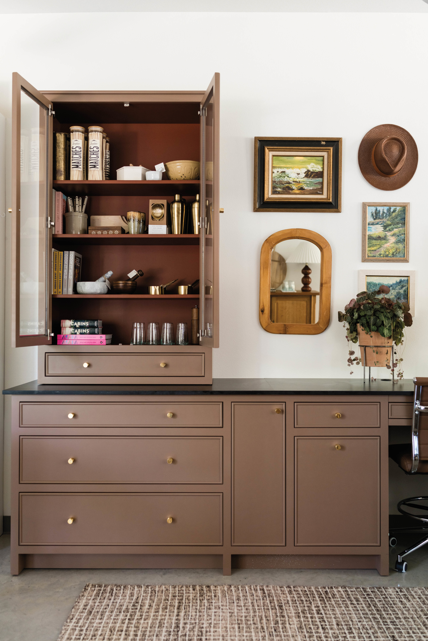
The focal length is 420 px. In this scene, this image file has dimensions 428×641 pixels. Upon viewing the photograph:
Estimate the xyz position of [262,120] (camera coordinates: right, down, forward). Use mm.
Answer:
(329, -1354, 2805)

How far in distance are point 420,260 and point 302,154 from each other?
1.09 m

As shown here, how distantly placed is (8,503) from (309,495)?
2.01 meters

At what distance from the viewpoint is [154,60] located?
9.16 ft

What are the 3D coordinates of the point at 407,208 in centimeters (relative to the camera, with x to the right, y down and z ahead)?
(132, -77, 283)

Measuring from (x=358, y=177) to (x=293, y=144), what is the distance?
0.49 metres

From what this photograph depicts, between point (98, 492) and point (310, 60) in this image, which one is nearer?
point (98, 492)

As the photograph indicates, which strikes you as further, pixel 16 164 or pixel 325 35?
pixel 325 35

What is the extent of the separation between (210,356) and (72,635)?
1445 millimetres

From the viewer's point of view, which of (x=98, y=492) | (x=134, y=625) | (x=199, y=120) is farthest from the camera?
(x=199, y=120)

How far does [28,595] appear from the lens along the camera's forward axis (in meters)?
2.10

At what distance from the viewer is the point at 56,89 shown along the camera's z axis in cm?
274

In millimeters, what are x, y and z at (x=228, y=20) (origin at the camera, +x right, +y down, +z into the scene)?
(98, -2014, 2787)

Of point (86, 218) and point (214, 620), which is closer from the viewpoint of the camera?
point (214, 620)

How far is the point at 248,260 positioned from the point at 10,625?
7.66 feet

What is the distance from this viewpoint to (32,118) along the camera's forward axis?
2.32 m

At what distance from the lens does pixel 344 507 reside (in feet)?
7.46

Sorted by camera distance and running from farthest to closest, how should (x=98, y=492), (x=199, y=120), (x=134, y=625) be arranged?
(x=199, y=120) > (x=98, y=492) > (x=134, y=625)

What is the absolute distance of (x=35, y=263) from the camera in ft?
7.76

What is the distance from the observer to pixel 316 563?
7.63 feet

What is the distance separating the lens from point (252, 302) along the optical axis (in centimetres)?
283

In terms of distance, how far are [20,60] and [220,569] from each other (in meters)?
3.45

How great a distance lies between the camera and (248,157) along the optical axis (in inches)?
111
